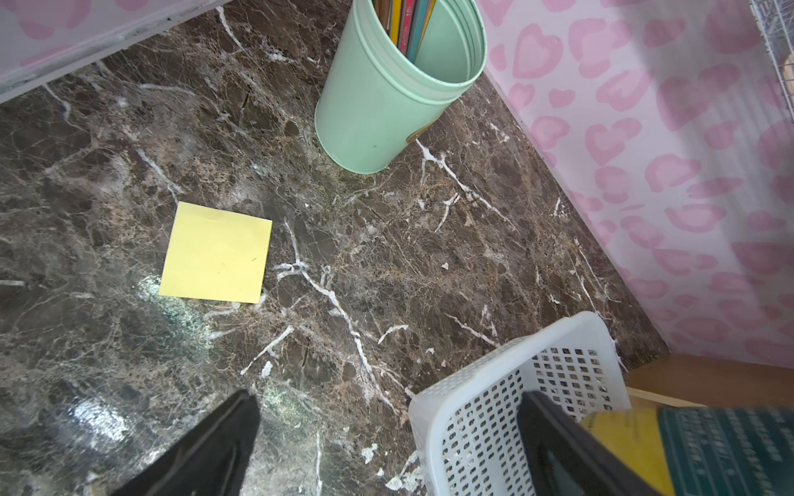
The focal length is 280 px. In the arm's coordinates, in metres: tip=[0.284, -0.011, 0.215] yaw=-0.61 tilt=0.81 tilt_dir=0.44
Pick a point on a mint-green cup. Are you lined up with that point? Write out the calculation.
Mint-green cup: at (384, 97)
Where the gripper would land if lowered straight down: (290, 345)
Error right in the image ~ 0.038 m
Error up in the image ~ 0.181 m
Image right, in the arm's axes = (cos(yaw), sin(yaw)) = (cos(-0.61), sin(-0.61)) = (0.820, -0.573)
Image up, in the arm's axes = (-sin(yaw), cos(yaw)) = (0.573, 0.820)
Move = error right * image right + error up * image up = 0.038 * (0.820, -0.573) + 0.181 * (0.573, 0.820) = (0.135, 0.127) m
Target = tip + move = (0.284, -0.011) + (0.135, 0.127) = (0.419, 0.116) m
Length of the move = sqrt(0.135**2 + 0.127**2) = 0.185 m
Lined up (within 0.02 m)? 0.185 >= 0.02, so no
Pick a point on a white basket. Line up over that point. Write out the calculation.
White basket: at (563, 360)
Where the gripper would land if lowered straight down: (290, 345)
Error right in the image ~ 0.322 m
Error up in the image ~ -0.028 m
Image right, in the arm's axes = (cos(yaw), sin(yaw)) = (cos(-0.61), sin(-0.61)) = (0.820, -0.573)
Image up, in the arm's axes = (-sin(yaw), cos(yaw)) = (0.573, 0.820)
Move = error right * image right + error up * image up = 0.322 * (0.820, -0.573) + (-0.028) * (0.573, 0.820) = (0.248, -0.207) m
Target = tip + move = (0.284, -0.011) + (0.248, -0.207) = (0.532, -0.218) m
Length of the move = sqrt(0.248**2 + (-0.207)**2) = 0.323 m
Lined up before the move (within 0.02 m)? 0.323 >= 0.02, so no
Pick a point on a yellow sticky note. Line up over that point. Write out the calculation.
Yellow sticky note: at (216, 255)
Where the gripper would land if lowered straight down: (290, 345)
Error right in the image ~ -0.070 m
Error up in the image ~ 0.077 m
Image right, in the arm's axes = (cos(yaw), sin(yaw)) = (cos(-0.61), sin(-0.61)) = (0.820, -0.573)
Image up, in the arm's axes = (-sin(yaw), cos(yaw)) = (0.573, 0.820)
Move = error right * image right + error up * image up = -0.070 * (0.820, -0.573) + 0.077 * (0.573, 0.820) = (-0.013, 0.103) m
Target = tip + move = (0.284, -0.011) + (-0.013, 0.103) = (0.271, 0.092) m
Length of the move = sqrt((-0.013)**2 + 0.103**2) = 0.104 m
Lined up before the move (within 0.02 m)? 0.104 >= 0.02, so no
